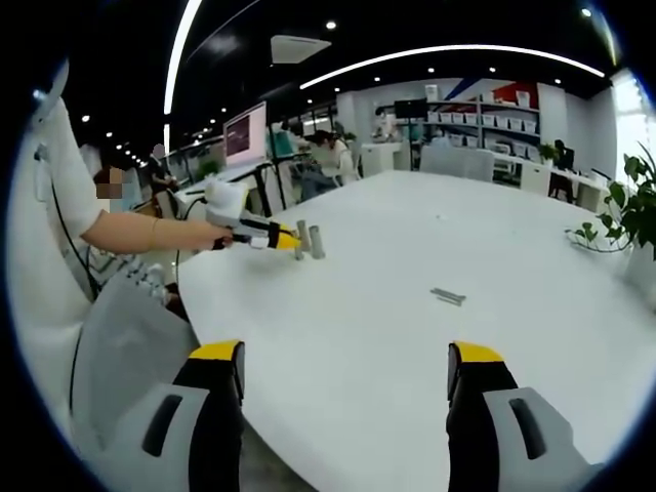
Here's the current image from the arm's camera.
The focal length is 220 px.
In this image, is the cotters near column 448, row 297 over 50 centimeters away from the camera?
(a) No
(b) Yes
(a)
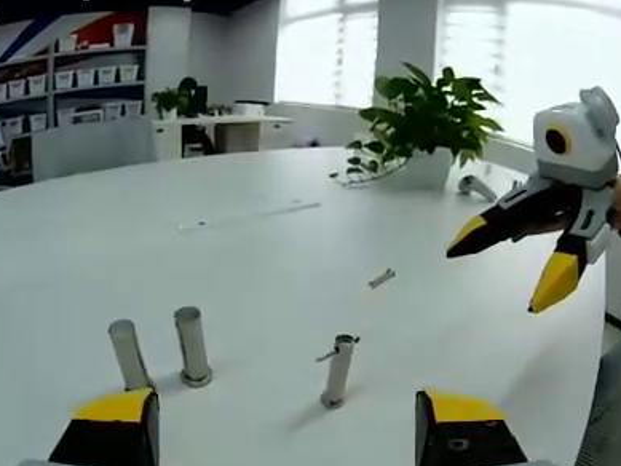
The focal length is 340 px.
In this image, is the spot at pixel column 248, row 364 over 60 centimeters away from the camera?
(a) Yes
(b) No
(b)
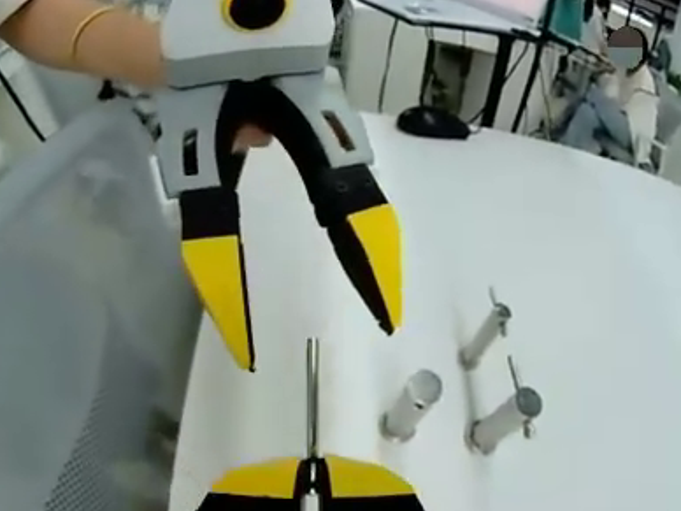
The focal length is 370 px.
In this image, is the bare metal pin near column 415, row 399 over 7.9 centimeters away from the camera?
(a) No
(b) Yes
(b)
